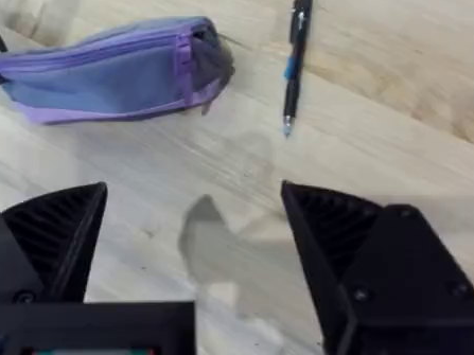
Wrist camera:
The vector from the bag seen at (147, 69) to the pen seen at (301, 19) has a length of 15.8 centimetres.
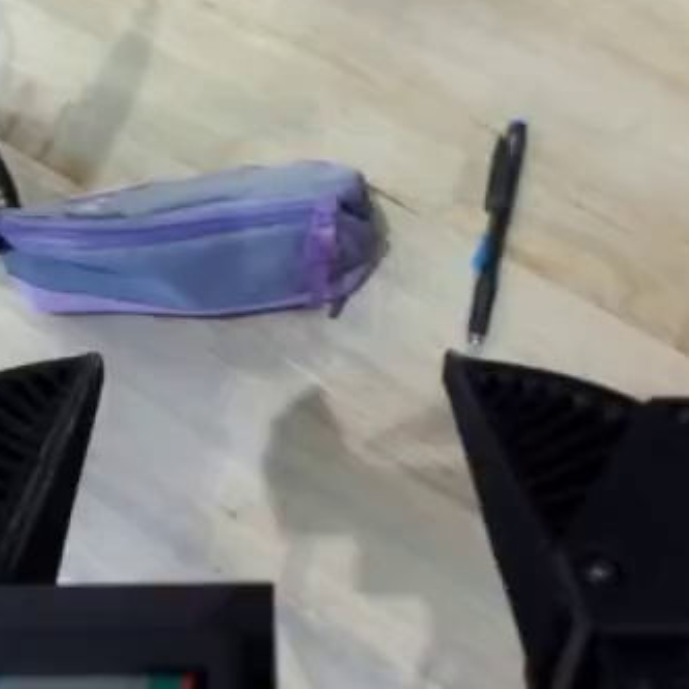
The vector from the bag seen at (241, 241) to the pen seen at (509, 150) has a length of 17.3 centimetres.
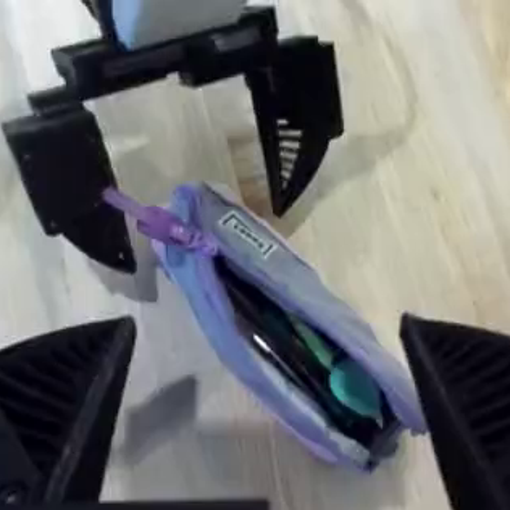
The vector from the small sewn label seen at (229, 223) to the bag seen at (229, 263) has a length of 2.6 centimetres.
